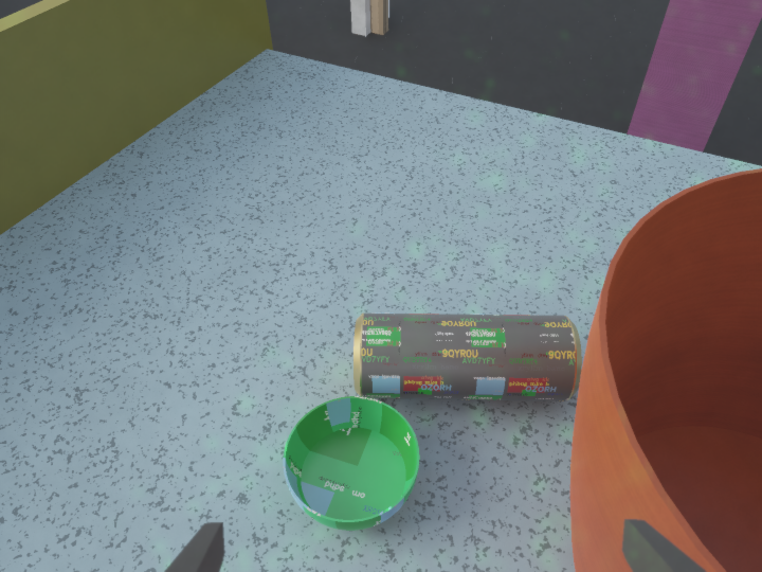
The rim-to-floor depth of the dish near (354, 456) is 2.4 centimetres.
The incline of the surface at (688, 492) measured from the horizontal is 0 deg.
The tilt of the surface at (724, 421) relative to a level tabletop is 76 deg.
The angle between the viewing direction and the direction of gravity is 44 deg.
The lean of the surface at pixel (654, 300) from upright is 8 deg.
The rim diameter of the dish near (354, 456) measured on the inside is 7.3 centimetres.
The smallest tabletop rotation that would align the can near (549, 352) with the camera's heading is 87 deg.
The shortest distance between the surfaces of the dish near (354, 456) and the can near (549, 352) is 0.4 centimetres.
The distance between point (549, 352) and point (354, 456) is 13.0 centimetres.
